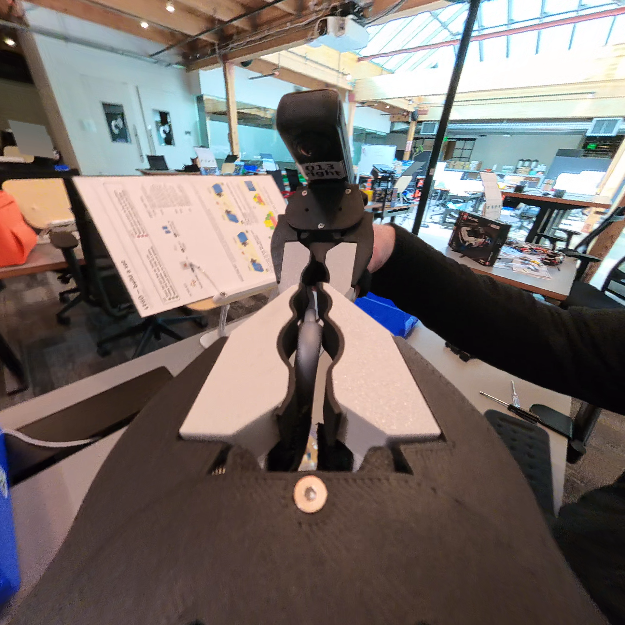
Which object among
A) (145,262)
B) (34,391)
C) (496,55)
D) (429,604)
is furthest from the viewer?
(496,55)

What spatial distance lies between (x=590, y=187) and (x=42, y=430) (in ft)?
22.75

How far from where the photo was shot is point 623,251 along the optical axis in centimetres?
391.2

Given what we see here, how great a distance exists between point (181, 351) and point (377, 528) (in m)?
0.68

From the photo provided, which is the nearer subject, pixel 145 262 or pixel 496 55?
pixel 145 262

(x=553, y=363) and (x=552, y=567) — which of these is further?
(x=553, y=363)

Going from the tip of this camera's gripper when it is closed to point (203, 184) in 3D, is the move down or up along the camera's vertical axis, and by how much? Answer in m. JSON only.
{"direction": "up", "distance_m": 0.280}

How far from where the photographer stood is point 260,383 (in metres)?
0.08

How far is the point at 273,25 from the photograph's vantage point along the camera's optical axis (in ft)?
15.45

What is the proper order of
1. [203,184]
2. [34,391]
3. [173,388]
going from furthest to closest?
[34,391], [203,184], [173,388]

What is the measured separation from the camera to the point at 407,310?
34.5cm

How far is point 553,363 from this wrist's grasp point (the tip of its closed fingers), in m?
0.35

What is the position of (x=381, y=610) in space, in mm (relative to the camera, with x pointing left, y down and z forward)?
(-10, 42, 37)

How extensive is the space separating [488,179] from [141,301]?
2.39m

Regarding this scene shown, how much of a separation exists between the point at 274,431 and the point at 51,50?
27.708ft

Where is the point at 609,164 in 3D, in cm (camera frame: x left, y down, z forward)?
(-496.4, -247.0, 437.8)

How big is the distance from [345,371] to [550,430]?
663 millimetres

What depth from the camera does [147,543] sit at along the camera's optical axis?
1.70 inches

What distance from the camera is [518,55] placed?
182.70 inches

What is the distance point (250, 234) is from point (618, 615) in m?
0.73

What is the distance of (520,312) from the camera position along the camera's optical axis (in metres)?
0.32

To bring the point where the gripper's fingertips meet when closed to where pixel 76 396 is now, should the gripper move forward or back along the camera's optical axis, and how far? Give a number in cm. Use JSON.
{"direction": "forward", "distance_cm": 35.1}

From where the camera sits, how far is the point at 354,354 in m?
0.09

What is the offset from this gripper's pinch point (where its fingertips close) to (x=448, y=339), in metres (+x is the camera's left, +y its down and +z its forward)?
(-0.185, 0.052, 0.205)

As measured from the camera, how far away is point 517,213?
4.12 m

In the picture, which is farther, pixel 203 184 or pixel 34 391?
pixel 34 391

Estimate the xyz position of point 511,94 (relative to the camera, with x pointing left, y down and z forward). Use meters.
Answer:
(-3.662, -4.009, 4.824)
